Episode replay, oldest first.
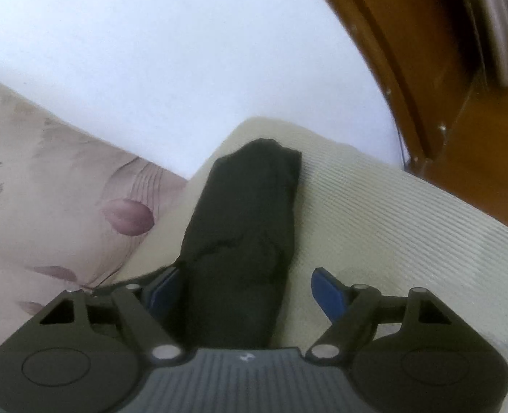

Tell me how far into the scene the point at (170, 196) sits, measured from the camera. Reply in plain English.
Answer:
0.419m from the camera.
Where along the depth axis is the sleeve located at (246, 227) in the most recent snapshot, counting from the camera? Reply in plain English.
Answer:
I'd say 0.202m.
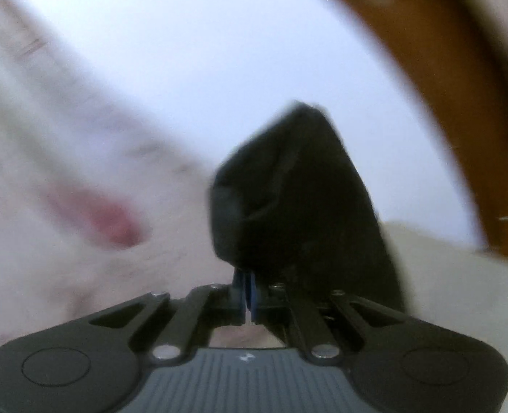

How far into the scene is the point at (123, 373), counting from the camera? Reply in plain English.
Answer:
It's roughly 0.044m from the lens.
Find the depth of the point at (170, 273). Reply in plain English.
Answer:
I'd estimate 0.455m.
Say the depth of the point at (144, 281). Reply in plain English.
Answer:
It's about 0.437m away.
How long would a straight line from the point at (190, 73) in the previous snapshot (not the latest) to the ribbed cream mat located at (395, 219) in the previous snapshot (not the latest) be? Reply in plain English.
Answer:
That's roughly 0.334m.
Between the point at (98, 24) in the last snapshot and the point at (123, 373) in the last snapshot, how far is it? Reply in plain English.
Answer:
Best guess: 0.615m.
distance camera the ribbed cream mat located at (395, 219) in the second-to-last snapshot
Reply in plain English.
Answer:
Maybe 0.168m.
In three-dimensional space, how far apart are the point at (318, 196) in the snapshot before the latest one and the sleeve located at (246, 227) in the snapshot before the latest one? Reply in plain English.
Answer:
0.070m or so.
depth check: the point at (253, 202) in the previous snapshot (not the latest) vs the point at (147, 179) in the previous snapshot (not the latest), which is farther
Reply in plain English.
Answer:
The point at (147, 179) in the previous snapshot (not the latest), it's more distant.
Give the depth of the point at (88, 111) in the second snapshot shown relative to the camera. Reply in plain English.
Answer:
Approximately 0.409m.
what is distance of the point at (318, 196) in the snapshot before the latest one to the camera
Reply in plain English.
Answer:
Estimated at 0.229m.
